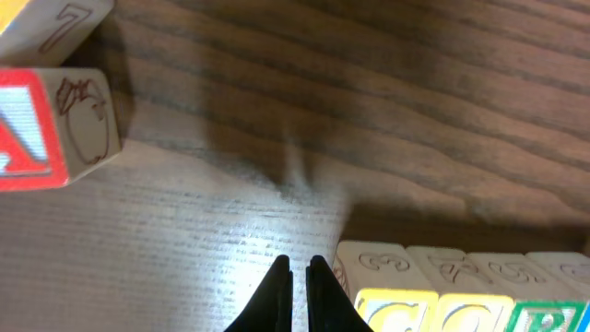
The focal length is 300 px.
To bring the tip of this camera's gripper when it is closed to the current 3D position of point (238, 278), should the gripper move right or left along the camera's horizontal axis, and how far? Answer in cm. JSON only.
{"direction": "left", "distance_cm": 2.4}

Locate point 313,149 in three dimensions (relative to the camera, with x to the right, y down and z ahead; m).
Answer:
(0.006, -0.006, 0.114)

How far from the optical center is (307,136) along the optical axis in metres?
0.112

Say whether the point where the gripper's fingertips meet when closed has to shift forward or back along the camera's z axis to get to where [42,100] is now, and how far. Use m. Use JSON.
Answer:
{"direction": "back", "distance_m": 0.023}

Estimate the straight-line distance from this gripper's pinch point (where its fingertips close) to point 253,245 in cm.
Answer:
3.4

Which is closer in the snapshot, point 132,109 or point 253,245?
point 132,109

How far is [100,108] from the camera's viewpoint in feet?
0.308

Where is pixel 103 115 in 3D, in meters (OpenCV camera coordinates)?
(-0.063, -0.016, 0.096)

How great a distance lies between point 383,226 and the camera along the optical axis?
12.7 cm

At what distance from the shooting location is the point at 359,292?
0.100m

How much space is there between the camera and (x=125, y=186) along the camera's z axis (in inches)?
4.38

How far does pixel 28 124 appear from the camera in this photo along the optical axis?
7.3 centimetres

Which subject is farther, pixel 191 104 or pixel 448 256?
pixel 448 256

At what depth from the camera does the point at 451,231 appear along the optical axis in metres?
0.132

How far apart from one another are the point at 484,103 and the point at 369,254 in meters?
0.074

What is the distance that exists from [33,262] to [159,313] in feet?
0.172

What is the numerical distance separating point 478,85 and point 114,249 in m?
0.156

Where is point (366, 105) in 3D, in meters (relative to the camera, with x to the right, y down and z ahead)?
(0.026, -0.022, 0.111)

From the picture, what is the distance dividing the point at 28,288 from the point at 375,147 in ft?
0.493

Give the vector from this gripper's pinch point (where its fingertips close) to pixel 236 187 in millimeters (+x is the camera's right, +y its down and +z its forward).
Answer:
(-22, -25, 21)

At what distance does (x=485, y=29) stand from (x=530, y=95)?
0.033 metres

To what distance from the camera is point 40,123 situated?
0.073 meters

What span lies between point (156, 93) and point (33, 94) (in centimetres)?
3.6

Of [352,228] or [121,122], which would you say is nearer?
[121,122]

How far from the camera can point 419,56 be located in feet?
0.353
